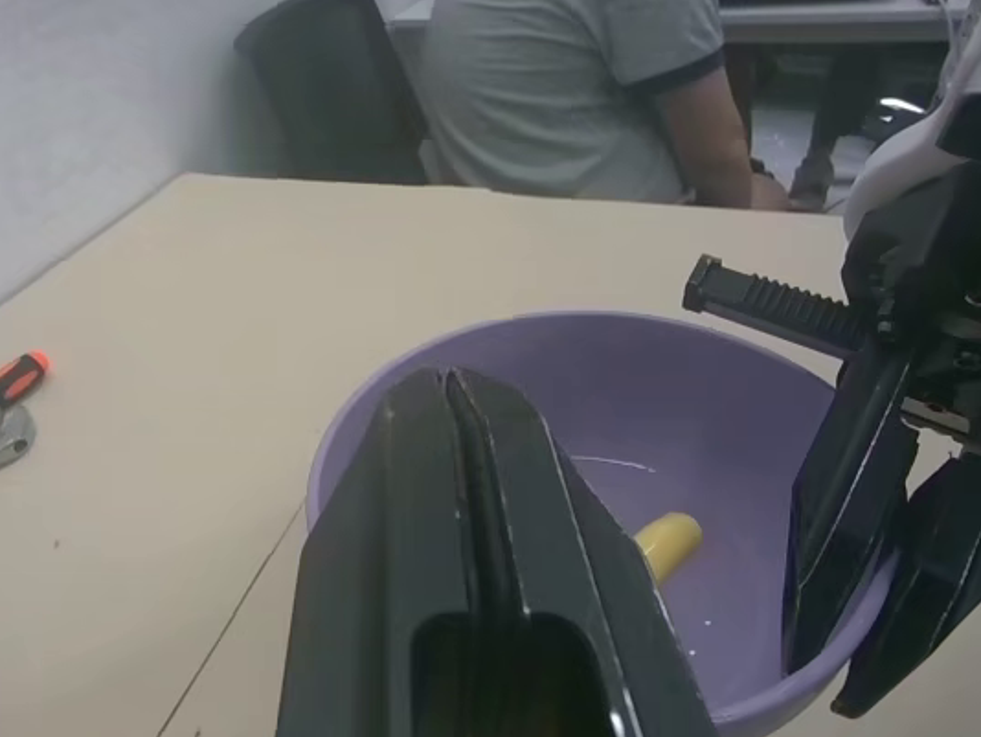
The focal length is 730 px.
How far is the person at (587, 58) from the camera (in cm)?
87.6
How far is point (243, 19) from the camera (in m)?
0.845
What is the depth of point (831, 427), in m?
0.146
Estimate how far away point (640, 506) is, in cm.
22.2
